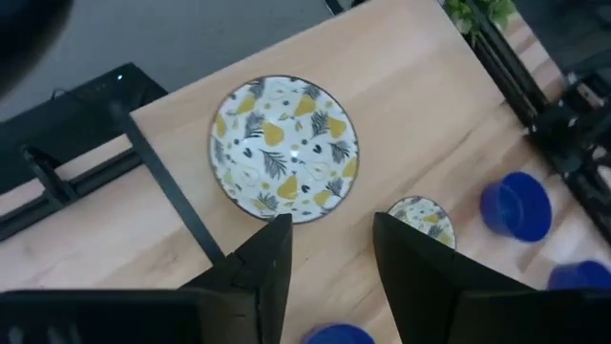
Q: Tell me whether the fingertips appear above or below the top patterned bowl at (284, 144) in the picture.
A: below
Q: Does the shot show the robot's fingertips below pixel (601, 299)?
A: no
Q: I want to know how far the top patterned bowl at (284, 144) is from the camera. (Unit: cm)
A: 28.3
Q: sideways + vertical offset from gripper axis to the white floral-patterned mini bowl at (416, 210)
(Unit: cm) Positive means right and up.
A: 15.0, -14.9
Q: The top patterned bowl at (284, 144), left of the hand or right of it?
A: left
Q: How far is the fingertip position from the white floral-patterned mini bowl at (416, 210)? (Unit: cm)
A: 37.9
